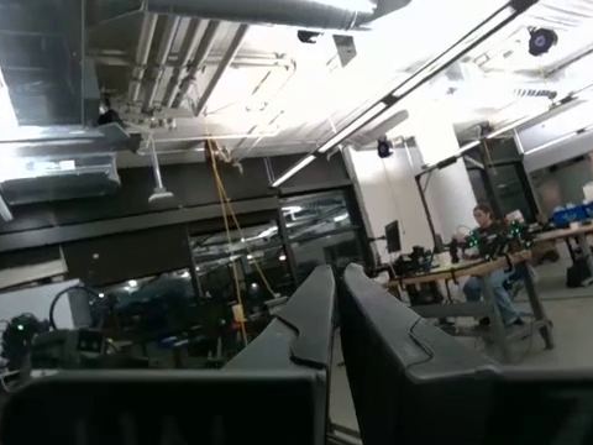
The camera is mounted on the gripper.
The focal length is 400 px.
I need the actual distance from the point at <546, 33> to the point at <458, 179>, not the on-screen one. Somewhere around 1.71 m.
distance camera the point at <458, 179> Roughly 4.67 m from the viewpoint.
i need the depth for the point at <546, 33> The depth is 3.43 m.
What is the distance between the camera and the point at <137, 69>? About 3.02 m.
Which object, the point at <251, 356> or the point at <320, 229>, has more distance to the camera? the point at <320, 229>
Between the point at <222, 193> and the point at <410, 341>, which is at greater depth? The point at <222, 193>, I'd say.
